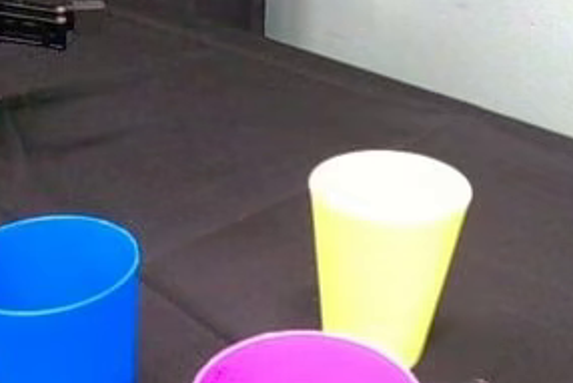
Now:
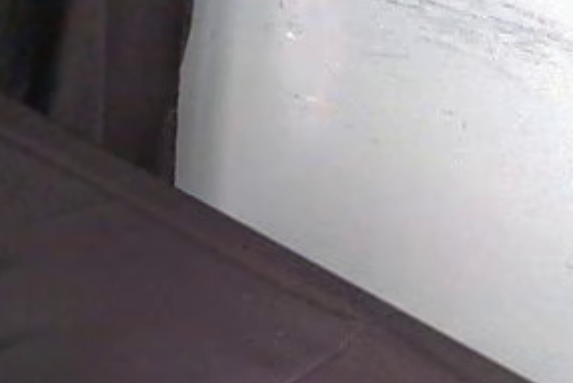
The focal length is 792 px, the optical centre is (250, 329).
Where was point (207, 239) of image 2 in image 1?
[298, 68]
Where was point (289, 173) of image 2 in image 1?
[375, 56]
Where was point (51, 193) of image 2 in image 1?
[149, 43]
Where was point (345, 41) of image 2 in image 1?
out of view
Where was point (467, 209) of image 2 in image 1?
[556, 58]
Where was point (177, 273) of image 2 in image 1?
[270, 89]
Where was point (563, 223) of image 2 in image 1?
out of view
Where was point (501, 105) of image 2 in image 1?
out of view
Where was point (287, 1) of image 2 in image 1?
out of view
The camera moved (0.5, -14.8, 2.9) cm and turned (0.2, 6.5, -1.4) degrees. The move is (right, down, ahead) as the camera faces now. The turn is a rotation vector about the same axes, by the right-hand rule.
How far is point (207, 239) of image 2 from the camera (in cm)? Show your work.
Same point in image 1: (298, 68)
Lens distortion: small
Corrected for the turn = (298, 68) rotated by (-0.2, -6.5, 1.4) degrees = (214, 71)
Parallax in y = 71 - 239 = -168 px
Pixels from centre = 71 - 329 = -258 px
Depth = (focal length * move down - pixels from centre * move ahead) / parallax = (792 * (-14.8) - (-258) * 2.9) / (-168) = (-11721.6 - (-748.2)) / (-168) = -10973.4 / (-168) = 65.3 cm
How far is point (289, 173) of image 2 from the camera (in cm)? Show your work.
Same point in image 1: (375, 56)
Lens distortion: small
Corrected for the turn = (375, 56) rotated by (-0.2, -6.5, 1.4) degrees = (291, 64)
Parallax in y = 64 - 173 = -109 px
Pixels from centre = 64 - 329 = -265 px
Depth = (focal length * move down - pixels from centre * move ahead) / parallax = (792 * (-14.8) - (-265) * 2.9) / (-109) = (-11721.6 - (-768.5)) / (-109) = -10953.1 / (-109) = 100.5 cm
